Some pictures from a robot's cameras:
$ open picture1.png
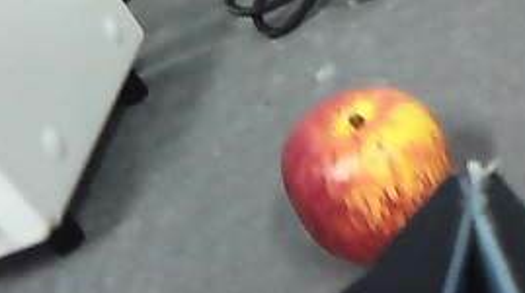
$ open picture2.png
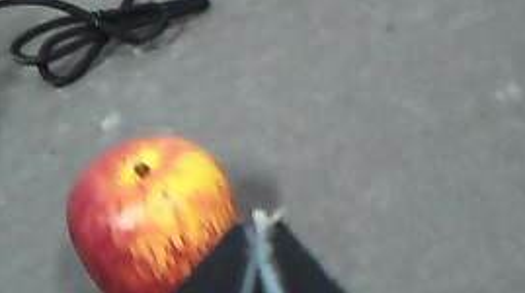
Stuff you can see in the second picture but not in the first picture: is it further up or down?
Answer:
Up.
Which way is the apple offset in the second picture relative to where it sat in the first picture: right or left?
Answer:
Left.
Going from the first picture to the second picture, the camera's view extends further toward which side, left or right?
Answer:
Right.
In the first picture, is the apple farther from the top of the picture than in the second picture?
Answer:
No.
